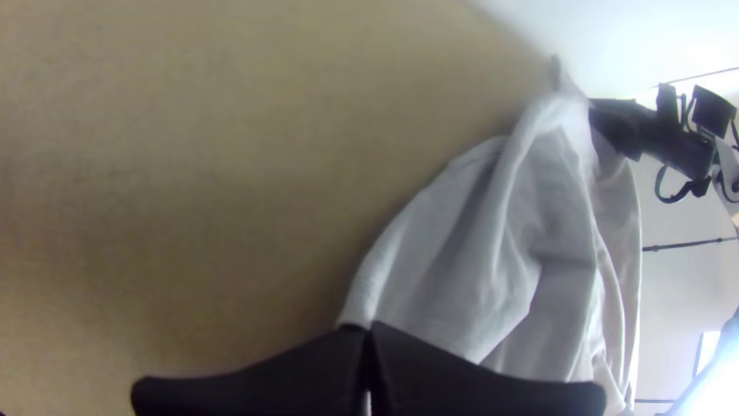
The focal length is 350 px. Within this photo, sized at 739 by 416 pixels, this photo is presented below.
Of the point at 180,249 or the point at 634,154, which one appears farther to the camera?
the point at 634,154

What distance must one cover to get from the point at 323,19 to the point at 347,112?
0.05 m

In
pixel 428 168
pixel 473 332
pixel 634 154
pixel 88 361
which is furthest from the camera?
pixel 634 154

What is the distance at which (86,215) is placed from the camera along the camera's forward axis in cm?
8.1

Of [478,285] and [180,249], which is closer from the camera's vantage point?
[180,249]

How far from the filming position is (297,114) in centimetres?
13.6

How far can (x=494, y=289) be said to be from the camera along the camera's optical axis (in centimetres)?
14.7

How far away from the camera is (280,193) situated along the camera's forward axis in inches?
4.94

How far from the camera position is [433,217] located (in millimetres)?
151

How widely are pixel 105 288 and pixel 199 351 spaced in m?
0.04

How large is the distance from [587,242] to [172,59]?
0.815 ft

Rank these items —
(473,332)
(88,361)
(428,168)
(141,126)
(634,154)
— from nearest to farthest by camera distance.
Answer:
(88,361)
(141,126)
(473,332)
(428,168)
(634,154)

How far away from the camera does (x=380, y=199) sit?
6.01 inches

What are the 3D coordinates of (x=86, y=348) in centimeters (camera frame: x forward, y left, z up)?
(7.2, 8.6, -4.0)

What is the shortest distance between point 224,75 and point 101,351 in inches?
4.16

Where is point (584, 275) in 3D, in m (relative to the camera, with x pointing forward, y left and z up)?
(0.194, -0.142, -0.042)

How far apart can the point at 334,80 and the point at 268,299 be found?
0.324ft

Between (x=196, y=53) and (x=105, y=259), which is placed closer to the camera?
(x=105, y=259)

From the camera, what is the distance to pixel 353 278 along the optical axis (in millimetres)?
132

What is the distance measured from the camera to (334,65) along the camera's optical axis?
0.15 metres

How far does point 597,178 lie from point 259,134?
441mm

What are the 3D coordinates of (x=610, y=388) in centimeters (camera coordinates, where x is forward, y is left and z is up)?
(31.9, -31.3, -22.2)

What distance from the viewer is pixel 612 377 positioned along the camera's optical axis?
1.068 feet
